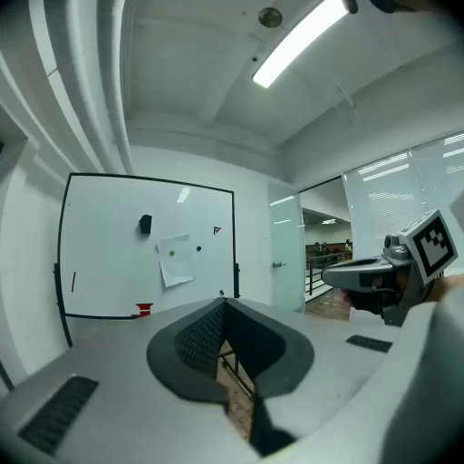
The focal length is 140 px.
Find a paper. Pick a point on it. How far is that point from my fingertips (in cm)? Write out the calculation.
Where the fingertips would meet: pixel (235, 295), depth ≈ 11.0 cm
Paper: pixel (178, 269), depth ≈ 83.9 cm
Ahead = object depth - fingertip depth = 83.9 - 11.0 = 72.9 cm
Right of the fingertips ≈ -31.6 cm
Down from the fingertips ≈ 18.7 cm
Total distance = √(ahead² + right² + down²) = √(72.9² + (-31.6)² + 18.7²) = 81.6 cm
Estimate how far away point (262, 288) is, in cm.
192.9
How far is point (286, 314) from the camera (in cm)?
7.2
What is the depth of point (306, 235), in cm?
264.3
